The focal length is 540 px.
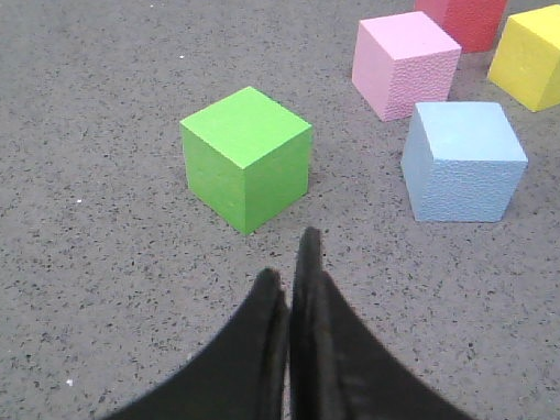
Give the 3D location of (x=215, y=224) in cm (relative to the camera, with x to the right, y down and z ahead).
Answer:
(-4.3, 1.0, 36.3)

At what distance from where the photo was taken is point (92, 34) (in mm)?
524

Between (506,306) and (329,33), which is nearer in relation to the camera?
(506,306)

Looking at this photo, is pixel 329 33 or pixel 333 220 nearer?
pixel 333 220

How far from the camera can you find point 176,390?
0.225ft

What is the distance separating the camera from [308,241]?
0.132m

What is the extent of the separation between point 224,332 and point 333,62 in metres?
0.448

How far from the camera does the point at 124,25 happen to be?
537mm

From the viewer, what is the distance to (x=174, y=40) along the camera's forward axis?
52.2 cm

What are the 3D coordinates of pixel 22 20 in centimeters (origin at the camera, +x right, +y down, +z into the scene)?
(-25.3, -18.7, 53.8)

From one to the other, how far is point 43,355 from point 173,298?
7.2 cm

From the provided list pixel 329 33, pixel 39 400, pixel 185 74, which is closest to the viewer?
pixel 39 400

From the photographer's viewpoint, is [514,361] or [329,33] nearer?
[514,361]

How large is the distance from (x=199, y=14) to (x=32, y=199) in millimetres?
280

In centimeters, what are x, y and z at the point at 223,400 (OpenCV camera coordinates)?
(-0.7, 2.3, 6.6)

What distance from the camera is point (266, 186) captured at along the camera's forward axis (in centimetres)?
34.0

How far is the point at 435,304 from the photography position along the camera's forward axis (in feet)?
1.066

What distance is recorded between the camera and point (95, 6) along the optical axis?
0.562 metres

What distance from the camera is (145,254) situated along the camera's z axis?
0.345 m

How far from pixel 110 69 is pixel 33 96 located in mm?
68

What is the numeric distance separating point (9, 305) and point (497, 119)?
32.2 cm

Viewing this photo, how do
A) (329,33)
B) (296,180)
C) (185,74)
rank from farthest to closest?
1. (329,33)
2. (185,74)
3. (296,180)

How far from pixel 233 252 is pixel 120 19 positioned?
12.73 inches
